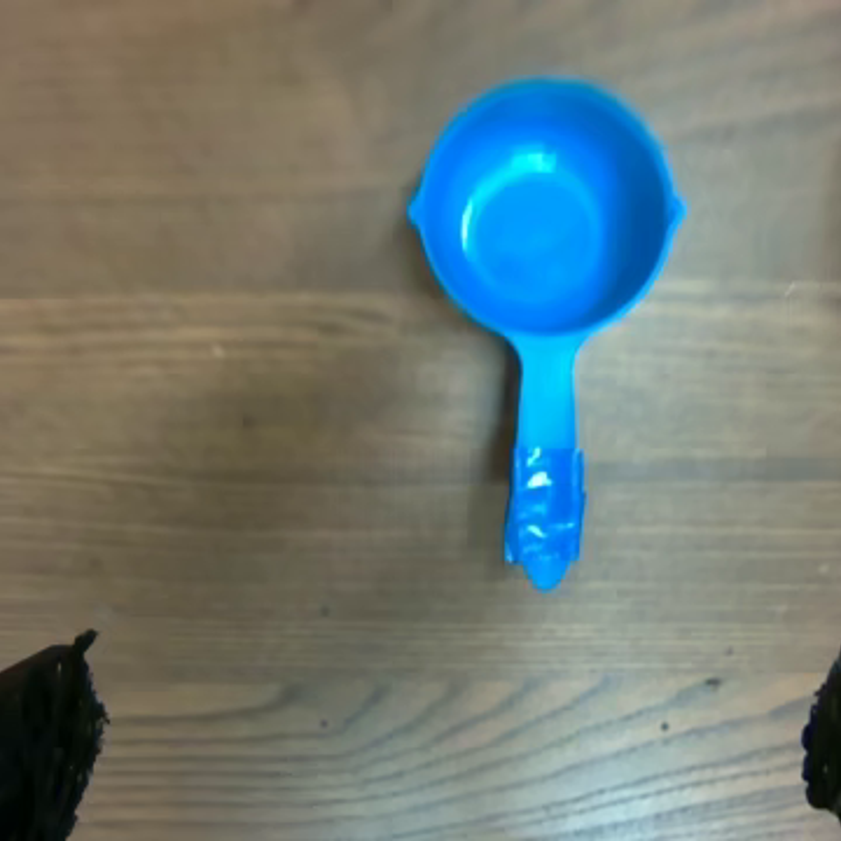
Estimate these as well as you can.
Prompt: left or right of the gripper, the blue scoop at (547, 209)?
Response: Right for the blue scoop at (547, 209).

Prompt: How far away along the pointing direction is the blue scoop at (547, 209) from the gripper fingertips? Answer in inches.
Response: It's 9.2 inches.

